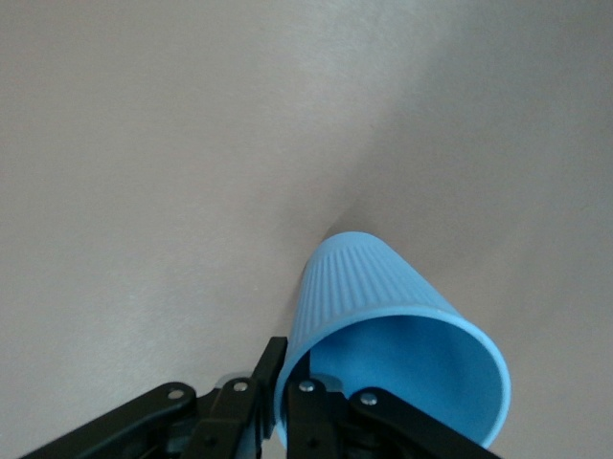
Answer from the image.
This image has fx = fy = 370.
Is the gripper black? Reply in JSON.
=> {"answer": "yes"}
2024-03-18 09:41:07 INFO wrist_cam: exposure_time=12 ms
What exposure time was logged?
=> The logged exposure time was 12 ms.
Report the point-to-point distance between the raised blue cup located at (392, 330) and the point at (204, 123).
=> 159 millimetres
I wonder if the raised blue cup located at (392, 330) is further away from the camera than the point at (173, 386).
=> Yes
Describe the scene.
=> A light blue cup with a ribbed outside is at the black gripper's fingers, with its open end facing the camera. Behind it is a plain, smooth greyish-beige surface with soft shadows and a faint sheen.
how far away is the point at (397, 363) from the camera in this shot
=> 190 millimetres
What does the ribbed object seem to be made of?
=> It seems to be made of plastic.
